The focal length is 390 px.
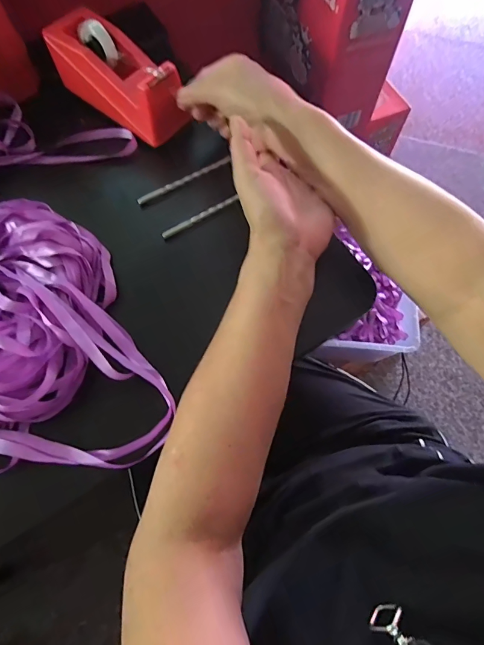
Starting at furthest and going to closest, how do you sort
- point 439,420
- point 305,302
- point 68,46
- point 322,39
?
1. point 439,420
2. point 322,39
3. point 68,46
4. point 305,302

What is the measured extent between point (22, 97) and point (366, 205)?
15.98 inches

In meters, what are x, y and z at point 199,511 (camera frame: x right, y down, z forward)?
(-0.027, 0.119, 0.246)

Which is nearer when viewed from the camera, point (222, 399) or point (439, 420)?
point (222, 399)

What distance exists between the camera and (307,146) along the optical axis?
1.084 ft

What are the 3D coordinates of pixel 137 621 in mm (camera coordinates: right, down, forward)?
(-61, 175, 228)

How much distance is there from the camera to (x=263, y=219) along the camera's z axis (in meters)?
0.30

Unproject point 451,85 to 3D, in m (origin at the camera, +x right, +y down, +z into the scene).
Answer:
(0.886, -0.999, 1.646)

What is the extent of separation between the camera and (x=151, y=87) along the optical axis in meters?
0.38

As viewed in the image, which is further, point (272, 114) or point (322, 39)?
point (322, 39)

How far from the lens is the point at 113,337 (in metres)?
0.33

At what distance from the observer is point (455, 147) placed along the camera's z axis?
4.956ft

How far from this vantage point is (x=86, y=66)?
1.316 ft

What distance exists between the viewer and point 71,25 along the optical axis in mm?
411

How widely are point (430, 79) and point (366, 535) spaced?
1943mm

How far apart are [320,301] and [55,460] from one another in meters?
0.36

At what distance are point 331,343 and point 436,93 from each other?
1507 mm

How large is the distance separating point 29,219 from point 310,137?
0.861 ft

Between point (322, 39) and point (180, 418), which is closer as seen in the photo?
point (180, 418)

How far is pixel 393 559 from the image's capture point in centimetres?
23.6

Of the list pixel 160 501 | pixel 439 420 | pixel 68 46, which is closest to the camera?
pixel 160 501

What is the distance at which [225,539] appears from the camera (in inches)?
10.04

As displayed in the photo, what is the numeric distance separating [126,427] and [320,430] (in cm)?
28.1
